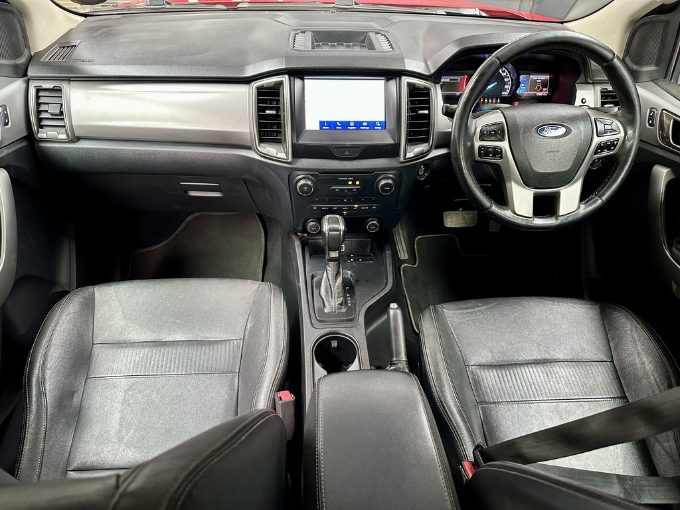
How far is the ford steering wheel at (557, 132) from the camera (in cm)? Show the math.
Edges: (547, 30), (547, 230)
True size ≈ 40.5 cm
Size in pixels = 230 - 30 = 200 px
Focal length ≈ 470 px
Depth = focal length · true size / size in pixels = 470 · 40.5 / 200 = 95.2 cm
